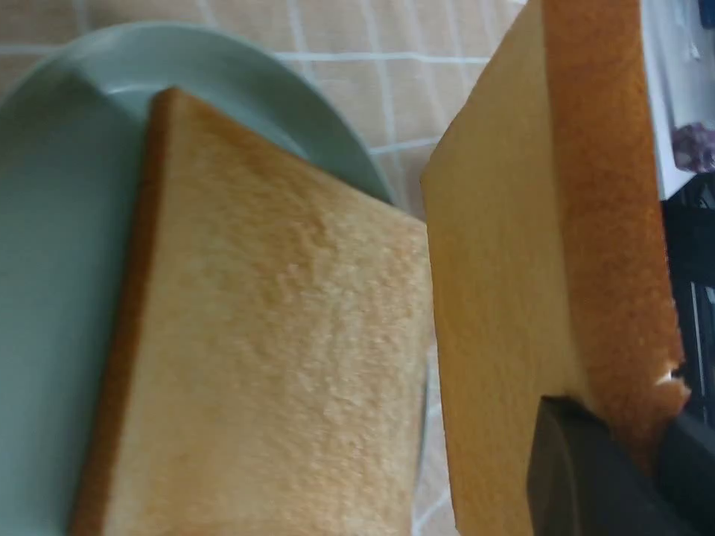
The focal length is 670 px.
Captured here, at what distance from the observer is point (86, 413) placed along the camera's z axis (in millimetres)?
166

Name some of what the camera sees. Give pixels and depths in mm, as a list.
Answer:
- held slice [528, 260]: 136 mm
- plate [7, 298]: 151 mm

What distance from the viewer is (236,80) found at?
22.3cm

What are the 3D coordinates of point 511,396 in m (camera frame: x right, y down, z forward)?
(0.034, 0.029, 0.150)

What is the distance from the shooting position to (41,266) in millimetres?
159

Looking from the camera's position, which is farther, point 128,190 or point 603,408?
point 128,190

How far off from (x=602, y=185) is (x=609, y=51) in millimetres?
25

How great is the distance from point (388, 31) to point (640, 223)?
257mm

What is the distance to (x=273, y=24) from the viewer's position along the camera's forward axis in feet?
0.862

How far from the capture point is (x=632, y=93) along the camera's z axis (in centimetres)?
12.1

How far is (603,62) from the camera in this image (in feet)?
0.406

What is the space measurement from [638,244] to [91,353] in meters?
0.129

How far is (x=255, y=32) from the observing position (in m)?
0.253

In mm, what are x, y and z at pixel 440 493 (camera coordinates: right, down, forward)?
(41, 112, 335)

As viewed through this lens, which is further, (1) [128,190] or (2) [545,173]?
(1) [128,190]

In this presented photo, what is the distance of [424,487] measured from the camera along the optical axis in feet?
1.062

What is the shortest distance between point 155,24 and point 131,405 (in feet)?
0.341

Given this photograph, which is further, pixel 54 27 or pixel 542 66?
pixel 54 27
